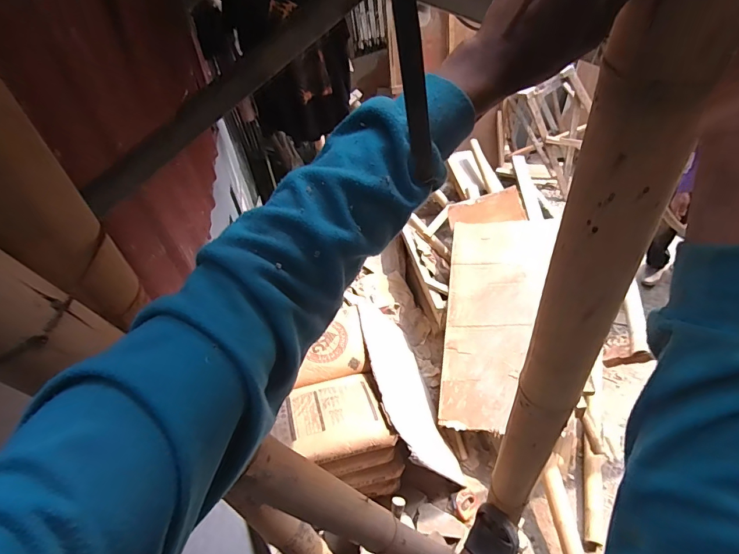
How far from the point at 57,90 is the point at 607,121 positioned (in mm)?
1075

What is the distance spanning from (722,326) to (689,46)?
21.4 cm

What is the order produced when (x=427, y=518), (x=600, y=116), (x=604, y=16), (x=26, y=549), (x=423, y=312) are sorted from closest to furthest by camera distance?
(x=26, y=549)
(x=604, y=16)
(x=600, y=116)
(x=427, y=518)
(x=423, y=312)

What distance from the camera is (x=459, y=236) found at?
2412 millimetres

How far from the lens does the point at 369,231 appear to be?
0.278m

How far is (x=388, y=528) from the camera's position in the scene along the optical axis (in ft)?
2.348

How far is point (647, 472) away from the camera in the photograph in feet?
0.682

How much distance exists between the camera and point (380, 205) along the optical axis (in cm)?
27.2

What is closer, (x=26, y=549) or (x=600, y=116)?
(x=26, y=549)

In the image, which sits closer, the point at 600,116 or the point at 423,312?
the point at 600,116

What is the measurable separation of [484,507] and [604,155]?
0.926 meters

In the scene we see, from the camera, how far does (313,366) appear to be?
5.927 feet

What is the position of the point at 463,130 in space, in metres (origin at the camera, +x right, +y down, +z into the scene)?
(0.070, -0.107, 0.300)

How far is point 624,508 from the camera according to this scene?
0.219 m

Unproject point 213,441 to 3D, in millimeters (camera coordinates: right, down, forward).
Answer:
(-78, 84, 209)

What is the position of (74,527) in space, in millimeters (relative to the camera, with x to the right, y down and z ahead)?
(-109, 93, 154)

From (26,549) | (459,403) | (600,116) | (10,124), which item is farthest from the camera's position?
(459,403)

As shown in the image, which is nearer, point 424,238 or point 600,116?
point 600,116

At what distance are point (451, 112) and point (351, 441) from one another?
1488 millimetres

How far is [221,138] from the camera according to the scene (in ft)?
8.024

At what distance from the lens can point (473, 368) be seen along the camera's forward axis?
80.66 inches

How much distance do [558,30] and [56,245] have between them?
0.419 m

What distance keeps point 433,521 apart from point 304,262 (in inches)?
76.30
